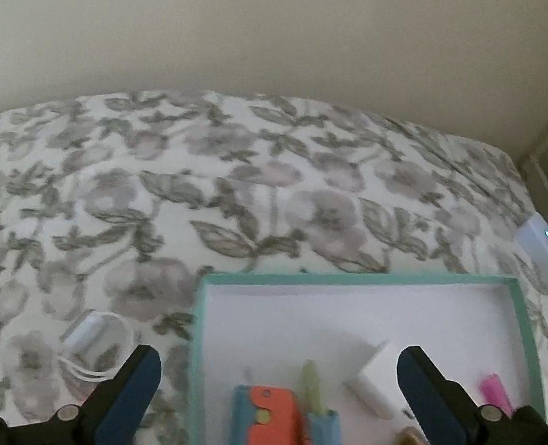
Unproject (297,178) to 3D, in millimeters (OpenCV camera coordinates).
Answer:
(23, -44, 305)

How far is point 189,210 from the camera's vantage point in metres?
0.273

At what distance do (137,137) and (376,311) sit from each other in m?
0.314

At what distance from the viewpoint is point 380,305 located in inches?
9.10

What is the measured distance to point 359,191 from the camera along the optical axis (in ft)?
1.007

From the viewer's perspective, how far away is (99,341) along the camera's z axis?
0.642ft

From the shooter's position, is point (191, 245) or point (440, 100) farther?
point (440, 100)

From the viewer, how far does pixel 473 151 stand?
1.283ft

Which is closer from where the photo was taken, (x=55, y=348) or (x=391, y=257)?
(x=55, y=348)

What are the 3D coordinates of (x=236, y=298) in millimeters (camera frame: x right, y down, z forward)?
(-28, 56, 224)

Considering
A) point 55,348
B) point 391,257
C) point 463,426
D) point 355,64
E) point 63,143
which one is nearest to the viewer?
point 463,426

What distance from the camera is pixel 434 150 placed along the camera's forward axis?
1.209 feet

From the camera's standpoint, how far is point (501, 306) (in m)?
0.239

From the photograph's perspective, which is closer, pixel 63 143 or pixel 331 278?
pixel 331 278

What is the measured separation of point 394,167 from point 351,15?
0.214m

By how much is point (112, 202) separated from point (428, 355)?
0.310 m

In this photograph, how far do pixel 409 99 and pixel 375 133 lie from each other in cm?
11.4

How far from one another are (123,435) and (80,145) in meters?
0.357

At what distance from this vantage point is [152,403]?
0.175m

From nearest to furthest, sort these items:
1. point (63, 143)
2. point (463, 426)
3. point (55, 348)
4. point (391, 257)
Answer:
point (463, 426), point (55, 348), point (391, 257), point (63, 143)

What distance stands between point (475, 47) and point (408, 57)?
0.113 metres

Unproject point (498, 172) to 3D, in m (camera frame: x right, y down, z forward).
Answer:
(0.337, -0.088, 0.374)

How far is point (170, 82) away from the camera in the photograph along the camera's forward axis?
405mm
